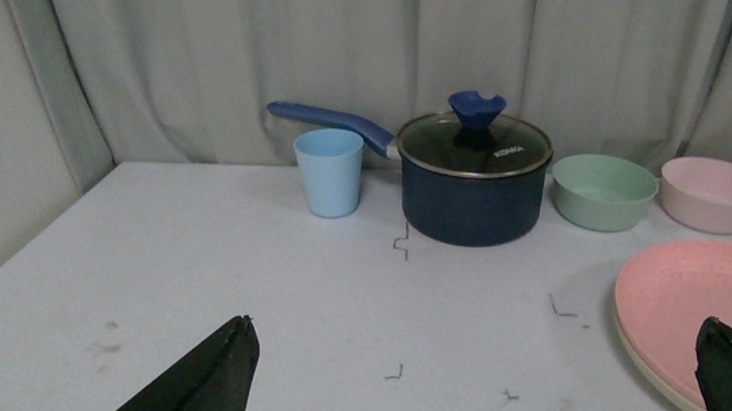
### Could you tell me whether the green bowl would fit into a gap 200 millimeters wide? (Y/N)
Y

